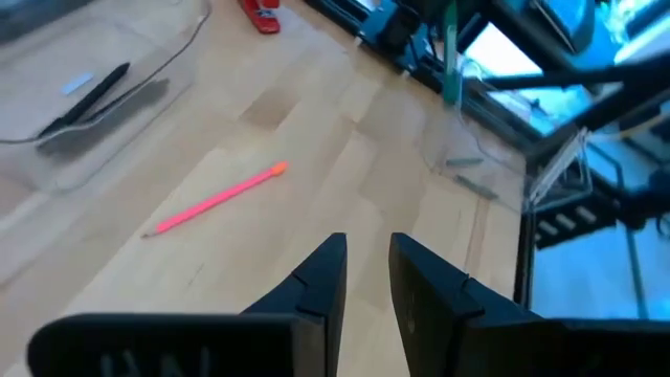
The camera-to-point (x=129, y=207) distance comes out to 35 cm.
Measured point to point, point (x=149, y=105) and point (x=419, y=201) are 39 cm apart.
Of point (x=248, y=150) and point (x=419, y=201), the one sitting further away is point (x=419, y=201).
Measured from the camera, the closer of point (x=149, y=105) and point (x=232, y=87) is point (x=149, y=105).
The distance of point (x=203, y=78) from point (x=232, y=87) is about 4 cm.
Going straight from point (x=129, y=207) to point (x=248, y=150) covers 15 cm.
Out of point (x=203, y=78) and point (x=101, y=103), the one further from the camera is point (x=203, y=78).
